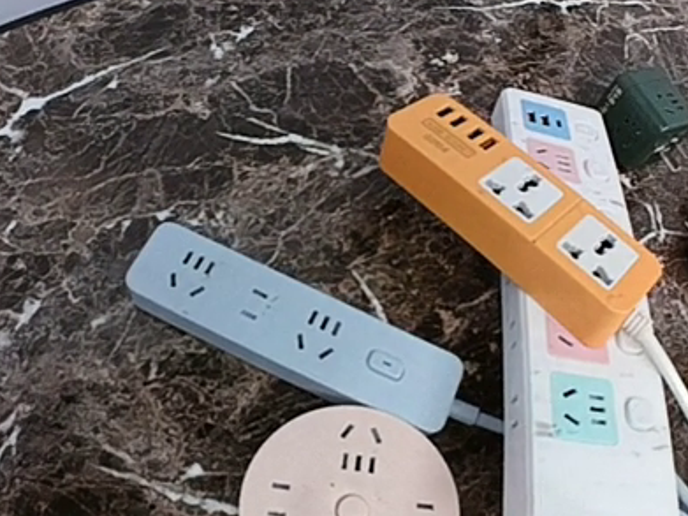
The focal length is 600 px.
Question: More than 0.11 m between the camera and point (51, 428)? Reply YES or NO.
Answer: YES

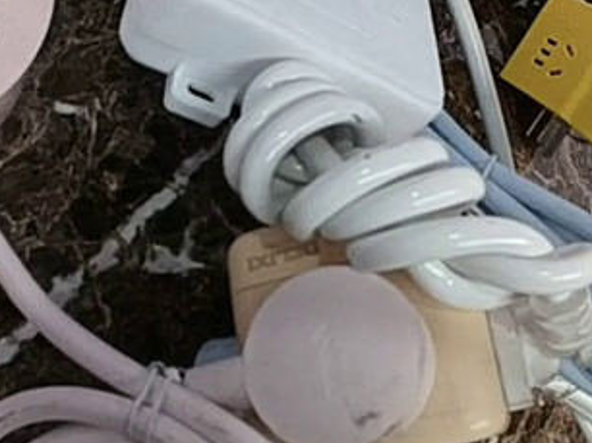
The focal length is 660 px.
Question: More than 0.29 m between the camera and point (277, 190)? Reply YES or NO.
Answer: NO

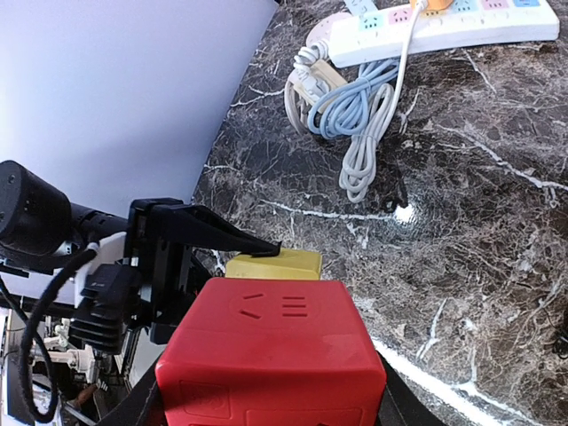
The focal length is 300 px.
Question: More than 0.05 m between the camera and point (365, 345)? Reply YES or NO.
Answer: YES

